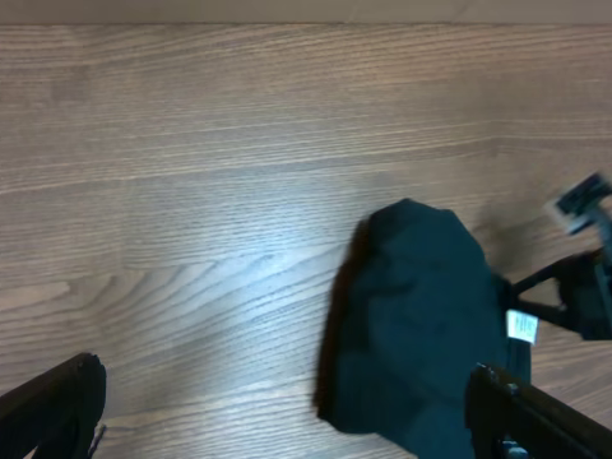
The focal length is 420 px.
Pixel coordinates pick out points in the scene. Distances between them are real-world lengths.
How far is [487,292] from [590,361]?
0.629 feet

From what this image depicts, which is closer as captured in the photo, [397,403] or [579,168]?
[397,403]

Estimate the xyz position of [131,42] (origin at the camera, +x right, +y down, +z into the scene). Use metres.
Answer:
(-0.178, -0.191, 0.414)

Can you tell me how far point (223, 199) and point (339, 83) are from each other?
0.19m

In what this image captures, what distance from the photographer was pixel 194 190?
40.4 centimetres

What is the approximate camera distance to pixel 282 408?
38.8 cm

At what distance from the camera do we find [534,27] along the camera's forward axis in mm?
564

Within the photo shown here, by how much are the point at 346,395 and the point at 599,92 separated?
1.747 ft

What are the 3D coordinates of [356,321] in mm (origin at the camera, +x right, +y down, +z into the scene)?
(46, 86, 386)

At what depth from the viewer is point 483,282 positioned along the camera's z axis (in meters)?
0.42

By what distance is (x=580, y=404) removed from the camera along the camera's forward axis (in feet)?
1.56

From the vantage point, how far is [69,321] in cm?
35.3

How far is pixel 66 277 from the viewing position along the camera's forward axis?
359mm

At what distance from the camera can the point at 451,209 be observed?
478 millimetres

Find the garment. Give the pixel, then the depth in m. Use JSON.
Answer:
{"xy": [421, 318], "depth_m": 0.384}

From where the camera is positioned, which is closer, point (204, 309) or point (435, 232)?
point (204, 309)

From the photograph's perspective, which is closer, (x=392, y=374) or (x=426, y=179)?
(x=392, y=374)

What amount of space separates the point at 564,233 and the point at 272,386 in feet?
1.29
